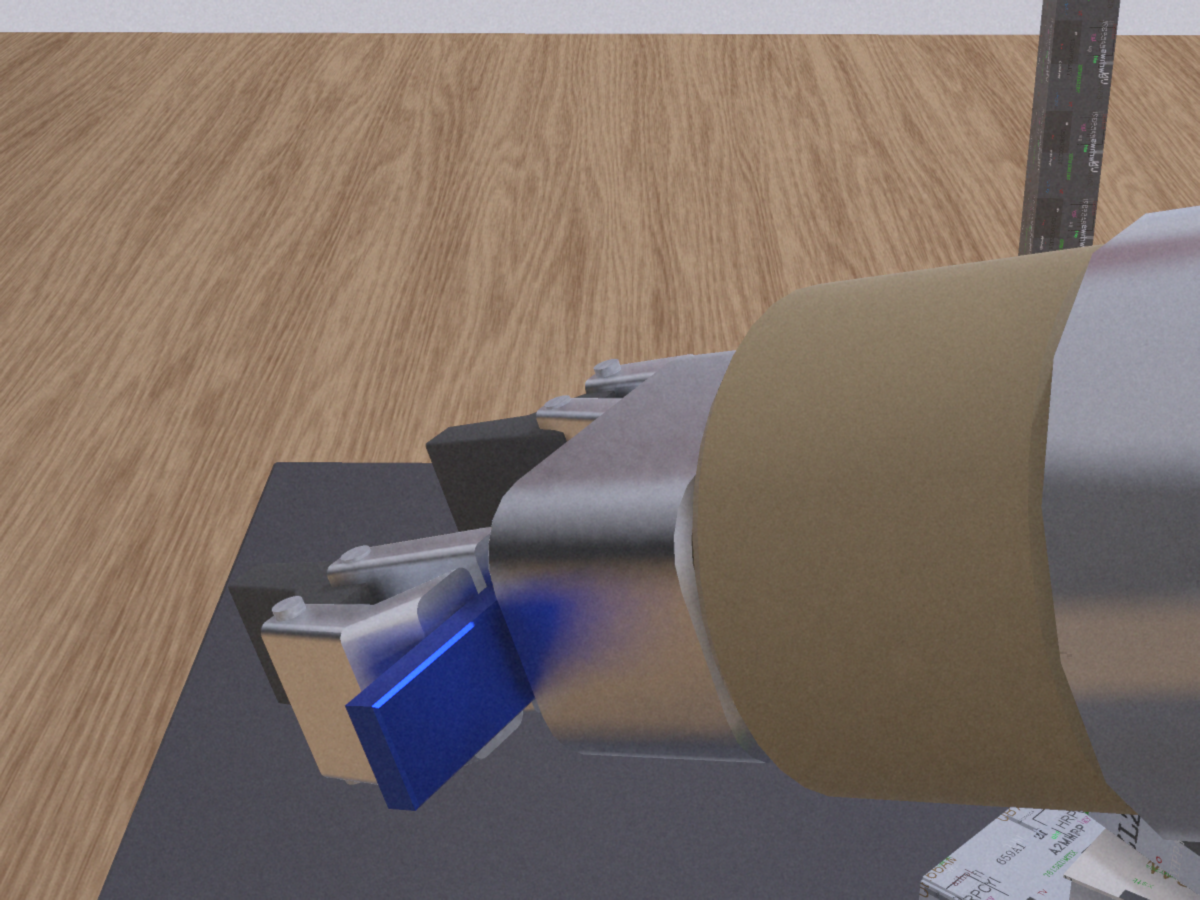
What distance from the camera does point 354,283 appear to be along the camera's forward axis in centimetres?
298.8

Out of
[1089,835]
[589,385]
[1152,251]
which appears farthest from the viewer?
[1089,835]

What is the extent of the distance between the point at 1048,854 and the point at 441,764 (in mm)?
364

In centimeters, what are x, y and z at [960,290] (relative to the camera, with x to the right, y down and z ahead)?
(4.3, -1.9, 22.7)

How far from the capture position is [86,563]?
7.032ft

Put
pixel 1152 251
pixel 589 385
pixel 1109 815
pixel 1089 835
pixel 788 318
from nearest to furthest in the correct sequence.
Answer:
pixel 1152 251 < pixel 788 318 < pixel 589 385 < pixel 1109 815 < pixel 1089 835

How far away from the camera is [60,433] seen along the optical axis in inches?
97.14

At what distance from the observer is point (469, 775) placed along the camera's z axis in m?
0.635

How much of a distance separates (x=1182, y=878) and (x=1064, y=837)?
10.3 cm

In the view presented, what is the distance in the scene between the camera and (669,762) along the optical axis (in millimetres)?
642

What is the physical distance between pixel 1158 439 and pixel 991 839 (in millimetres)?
403

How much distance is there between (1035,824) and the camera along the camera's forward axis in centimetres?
58.1

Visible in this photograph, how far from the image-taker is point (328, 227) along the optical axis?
324.4 cm

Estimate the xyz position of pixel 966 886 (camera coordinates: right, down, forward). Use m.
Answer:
(0.107, 0.127, 0.553)

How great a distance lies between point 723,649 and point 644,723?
2.4 cm

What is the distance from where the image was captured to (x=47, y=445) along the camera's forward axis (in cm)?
243.3

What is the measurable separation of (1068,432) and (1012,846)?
1.301ft

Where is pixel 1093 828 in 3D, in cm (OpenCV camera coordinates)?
(15.1, 11.6, 57.9)

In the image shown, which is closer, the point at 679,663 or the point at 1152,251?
the point at 1152,251

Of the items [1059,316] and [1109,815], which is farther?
[1109,815]

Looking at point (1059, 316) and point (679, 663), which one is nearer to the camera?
point (1059, 316)

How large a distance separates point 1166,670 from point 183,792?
483 mm

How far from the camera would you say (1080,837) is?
57.5 centimetres
